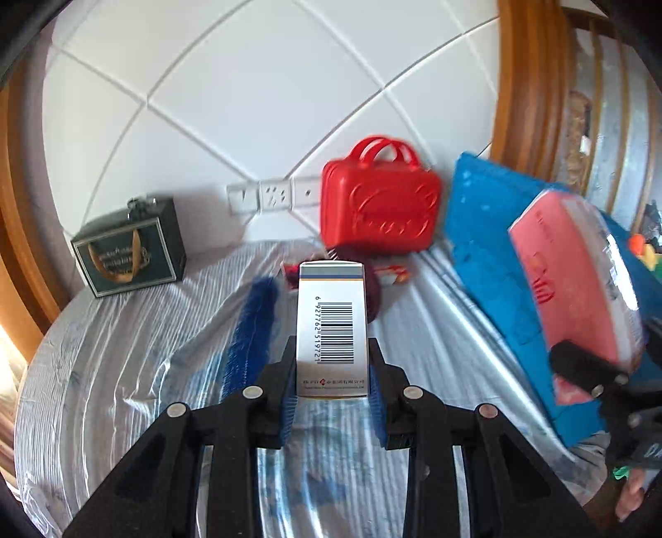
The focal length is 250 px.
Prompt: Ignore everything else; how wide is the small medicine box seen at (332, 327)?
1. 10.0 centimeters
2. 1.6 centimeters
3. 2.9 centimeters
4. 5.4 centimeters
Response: 3

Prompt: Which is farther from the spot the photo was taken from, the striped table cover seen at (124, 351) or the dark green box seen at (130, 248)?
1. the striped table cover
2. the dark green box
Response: 2

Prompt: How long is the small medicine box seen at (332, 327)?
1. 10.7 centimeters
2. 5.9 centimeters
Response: 2

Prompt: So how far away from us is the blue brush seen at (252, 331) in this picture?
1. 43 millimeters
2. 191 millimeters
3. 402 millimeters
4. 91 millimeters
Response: 3

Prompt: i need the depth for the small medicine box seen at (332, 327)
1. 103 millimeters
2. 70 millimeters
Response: 1

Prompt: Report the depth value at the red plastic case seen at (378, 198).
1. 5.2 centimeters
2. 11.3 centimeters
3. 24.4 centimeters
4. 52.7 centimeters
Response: 4

